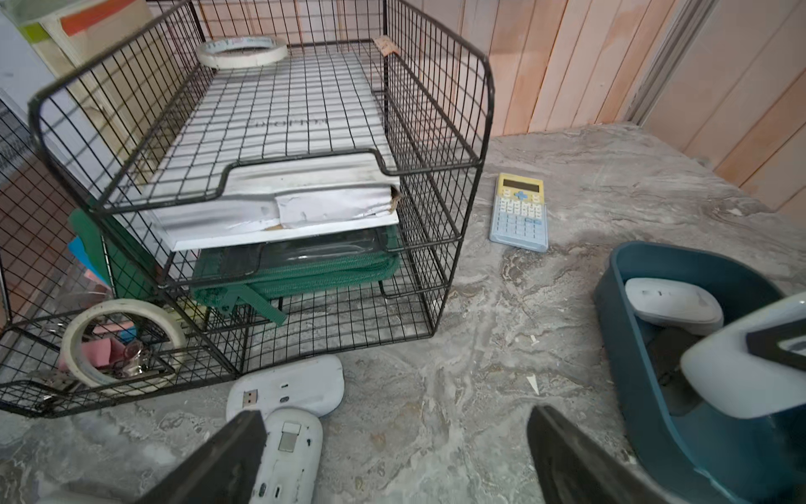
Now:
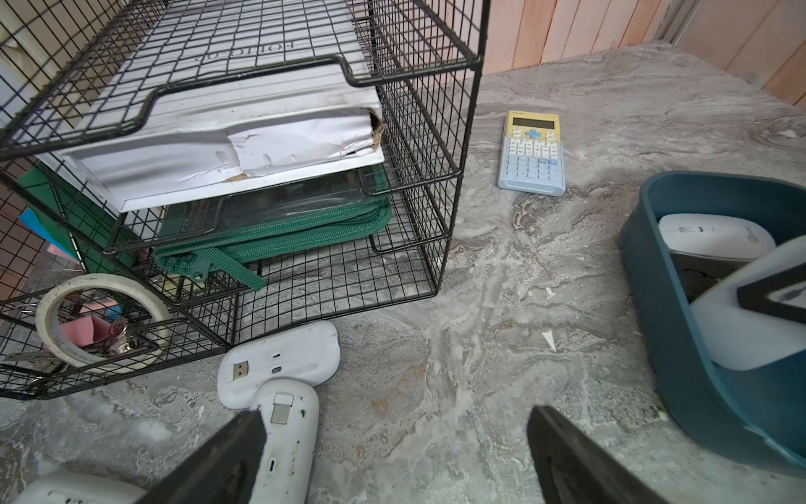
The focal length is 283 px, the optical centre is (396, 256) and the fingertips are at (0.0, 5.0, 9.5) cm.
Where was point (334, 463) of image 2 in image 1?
[334, 493]
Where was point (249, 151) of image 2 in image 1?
[289, 209]
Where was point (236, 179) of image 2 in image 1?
[274, 229]
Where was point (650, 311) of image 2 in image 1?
[619, 361]
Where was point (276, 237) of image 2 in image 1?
[298, 278]
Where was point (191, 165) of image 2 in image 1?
[239, 216]
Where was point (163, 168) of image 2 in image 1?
[216, 217]
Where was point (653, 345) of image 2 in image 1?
[623, 394]
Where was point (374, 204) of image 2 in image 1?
[386, 255]
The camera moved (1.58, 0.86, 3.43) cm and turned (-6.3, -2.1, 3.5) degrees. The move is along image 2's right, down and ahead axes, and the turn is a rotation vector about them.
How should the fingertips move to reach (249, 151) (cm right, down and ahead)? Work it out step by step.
Match in image 1: (289, 209)
Lens distortion: small
With the camera's turn undone = (289, 209) rotated by (6.3, 2.1, -3.5) degrees = (295, 184)
Shift in x = 295 - 249 = 46 px
Pixels from centre = 295 - 396 = -101 px
Depth = (focal length · move right - pixels from centre · move ahead) / shift = (283 · 1.58 - (-101) · 3.43) / 46 = (447.14 - (-346.43)) / 46 = 793.57 / 46 = 17.3 cm
Right of the camera ≈ -9.1 cm
Down from the camera ≈ -6.0 cm
From the fingertips = (right, down, depth) - fingertips = (-9.1, -6.0, 17.3) - (0.0, 5.0, 9.5) = (-9.1, -11.0, 7.8) cm
Between the fingers? no
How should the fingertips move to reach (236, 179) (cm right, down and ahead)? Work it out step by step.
Match in image 1: (274, 229)
Lens distortion: small
With the camera's turn undone = (274, 229) rotated by (6.3, 2.1, -3.5) degrees = (282, 205)
Shift in x = 282 - 236 = 46 px
Pixels from centre = 282 - 396 = -114 px
Depth = (focal length · move right - pixels from centre · move ahead) / shift = (283 · 1.58 - (-114) · 3.43) / 46 = (447.14 - (-391.02)) / 46 = 838.16 / 46 = 18.2 cm
Right of the camera ≈ -10.3 cm
Down from the camera ≈ -4.6 cm
From the fingertips = (right, down, depth) - fingertips = (-10.3, -4.6, 18.2) - (0.0, 5.0, 9.5) = (-10.3, -9.6, 8.7) cm
Between the fingers? no
